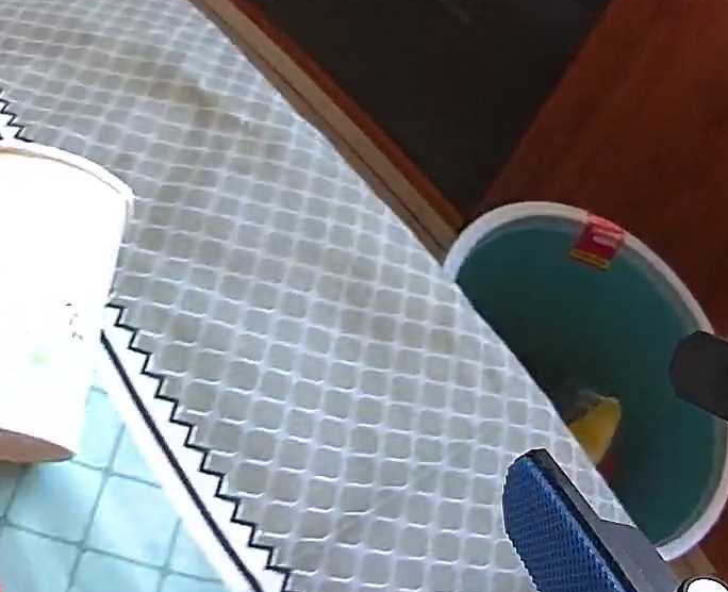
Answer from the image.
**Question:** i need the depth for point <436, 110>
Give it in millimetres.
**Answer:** approx. 811 mm

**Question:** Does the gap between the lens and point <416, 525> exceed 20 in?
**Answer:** no

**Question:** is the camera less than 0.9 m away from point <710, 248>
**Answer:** yes

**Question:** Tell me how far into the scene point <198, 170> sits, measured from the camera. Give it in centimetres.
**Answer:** approx. 26.2 cm

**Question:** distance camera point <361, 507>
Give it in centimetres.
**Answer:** approx. 21.2 cm

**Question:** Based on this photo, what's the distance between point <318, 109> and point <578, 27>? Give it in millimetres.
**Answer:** approx. 498 mm

